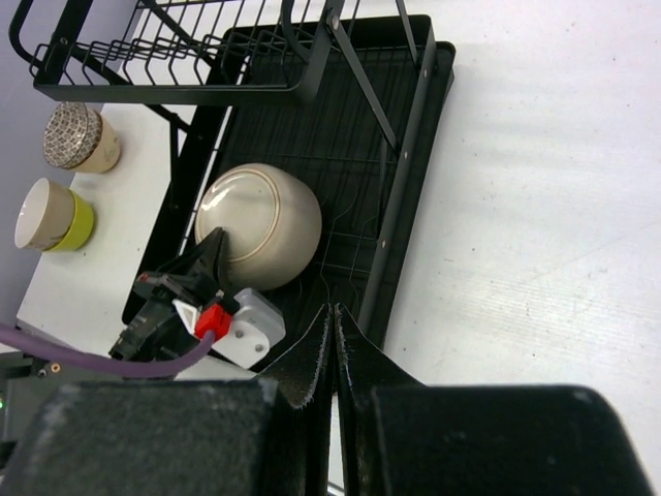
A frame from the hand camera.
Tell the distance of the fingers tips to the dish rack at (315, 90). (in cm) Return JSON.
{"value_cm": 15.3}

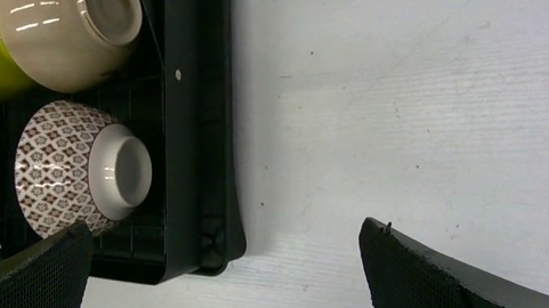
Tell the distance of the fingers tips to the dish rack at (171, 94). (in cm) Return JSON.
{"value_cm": 18.6}

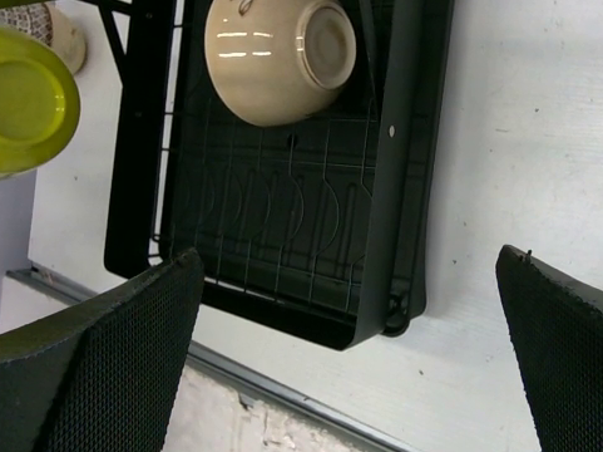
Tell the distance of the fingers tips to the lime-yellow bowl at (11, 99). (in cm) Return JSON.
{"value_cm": 29.5}

